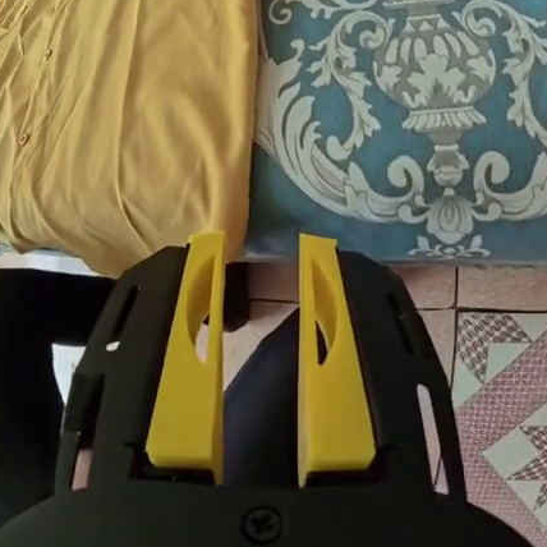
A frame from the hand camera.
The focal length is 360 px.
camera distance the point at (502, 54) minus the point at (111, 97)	-152 millimetres
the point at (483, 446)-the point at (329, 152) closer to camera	the point at (329, 152)
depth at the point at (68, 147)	375 millimetres
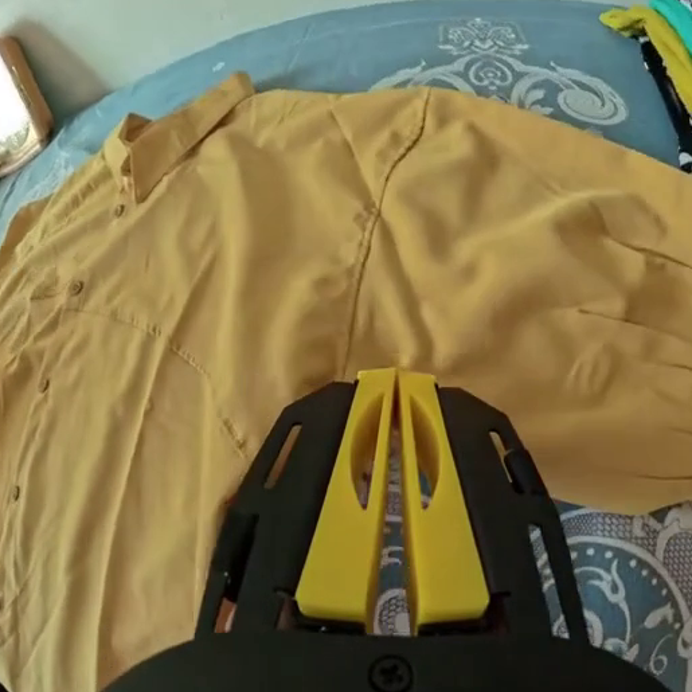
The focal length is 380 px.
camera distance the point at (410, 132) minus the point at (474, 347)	105 millimetres
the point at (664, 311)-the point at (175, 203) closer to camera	the point at (664, 311)
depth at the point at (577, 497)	180 millimetres
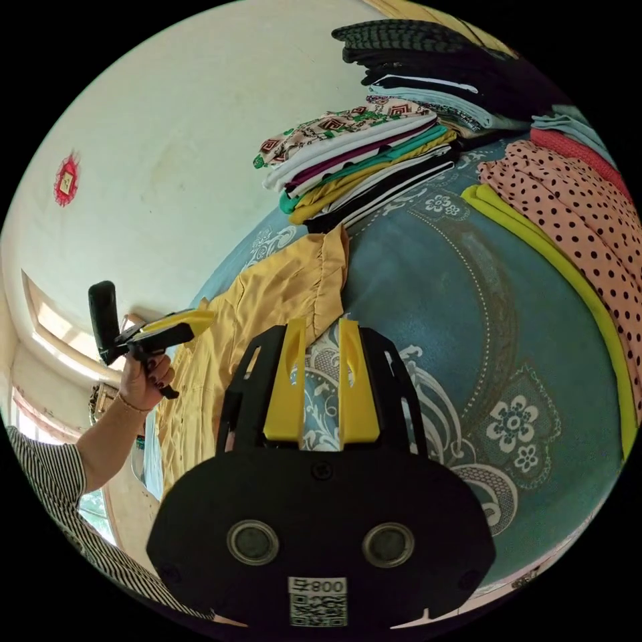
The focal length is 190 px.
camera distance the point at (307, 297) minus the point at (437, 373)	158 millimetres
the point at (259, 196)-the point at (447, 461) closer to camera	the point at (447, 461)
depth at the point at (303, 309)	323 millimetres
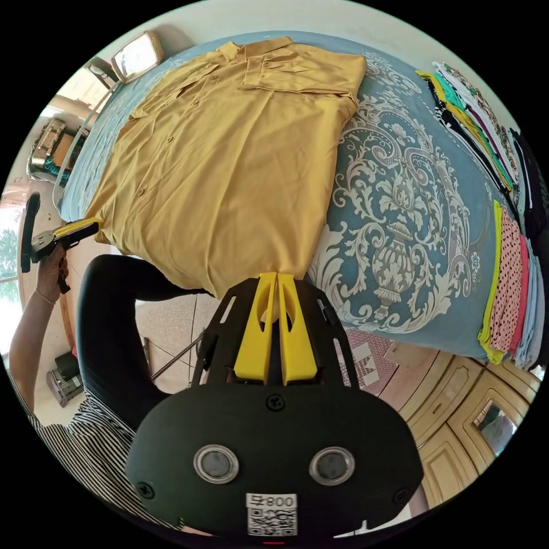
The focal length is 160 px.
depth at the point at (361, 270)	224 millimetres
